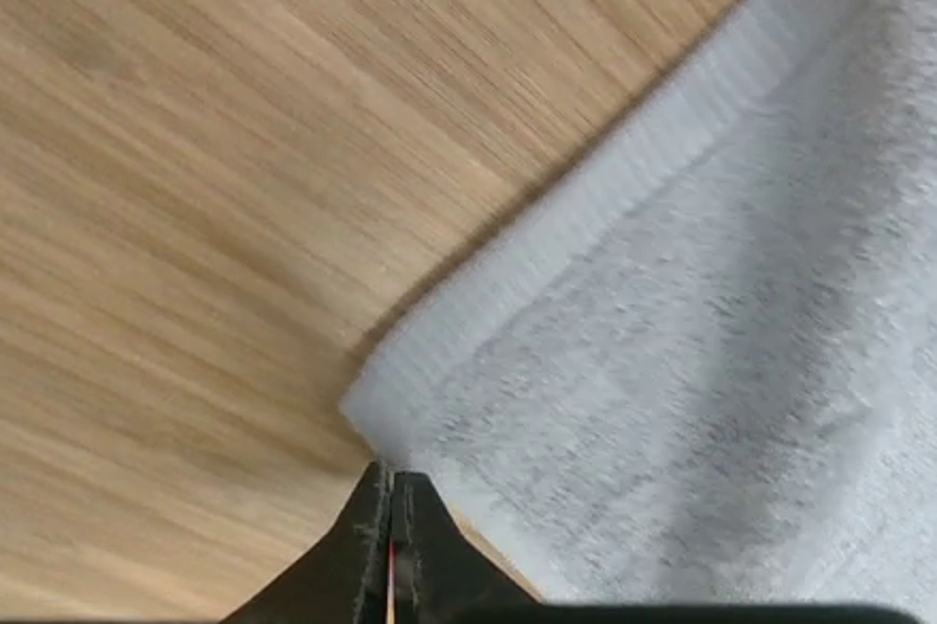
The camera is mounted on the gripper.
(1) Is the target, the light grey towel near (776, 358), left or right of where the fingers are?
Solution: right
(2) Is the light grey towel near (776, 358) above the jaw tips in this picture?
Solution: yes
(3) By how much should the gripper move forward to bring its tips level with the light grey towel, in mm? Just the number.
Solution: 30
